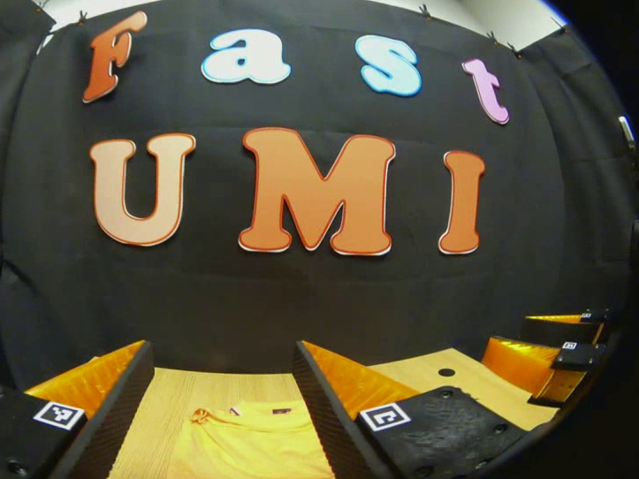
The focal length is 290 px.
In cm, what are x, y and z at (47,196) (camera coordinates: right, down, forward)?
(-70.4, -12.6, 48.0)

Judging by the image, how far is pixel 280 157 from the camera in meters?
0.617

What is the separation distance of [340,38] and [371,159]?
42.5 cm

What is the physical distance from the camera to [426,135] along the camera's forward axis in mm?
650

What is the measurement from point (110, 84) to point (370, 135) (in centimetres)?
71.0

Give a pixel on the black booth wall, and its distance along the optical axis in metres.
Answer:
(224, 298), 0.651 metres

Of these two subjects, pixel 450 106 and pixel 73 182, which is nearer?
pixel 73 182

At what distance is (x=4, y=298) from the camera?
0.423 meters

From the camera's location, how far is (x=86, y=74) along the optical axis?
1.519 ft

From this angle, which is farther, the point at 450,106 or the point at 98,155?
the point at 450,106

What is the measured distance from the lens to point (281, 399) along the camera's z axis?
0.574m

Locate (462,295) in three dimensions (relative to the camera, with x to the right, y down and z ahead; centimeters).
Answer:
(43.1, 18.1, 73.8)

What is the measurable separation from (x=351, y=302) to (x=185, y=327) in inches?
17.00

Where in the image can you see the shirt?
(255, 452)

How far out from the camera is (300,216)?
644mm

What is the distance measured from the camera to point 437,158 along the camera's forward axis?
0.657 metres

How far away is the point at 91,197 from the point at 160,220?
0.207m

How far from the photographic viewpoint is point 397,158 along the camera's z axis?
0.657m
